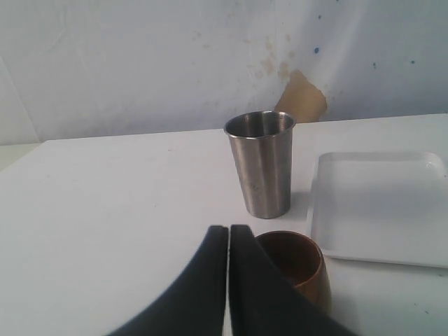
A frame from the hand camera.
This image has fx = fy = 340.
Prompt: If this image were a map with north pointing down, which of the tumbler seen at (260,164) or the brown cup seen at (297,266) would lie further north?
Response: The brown cup

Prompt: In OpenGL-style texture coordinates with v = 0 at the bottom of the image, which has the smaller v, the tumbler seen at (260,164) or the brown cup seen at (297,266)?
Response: The brown cup

